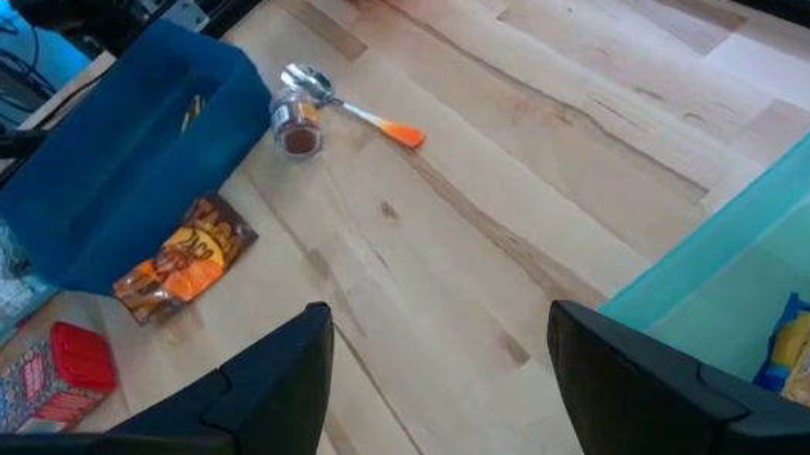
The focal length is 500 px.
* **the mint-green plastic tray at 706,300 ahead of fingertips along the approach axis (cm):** 15
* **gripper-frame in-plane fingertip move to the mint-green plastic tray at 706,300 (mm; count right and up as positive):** (152, -67)
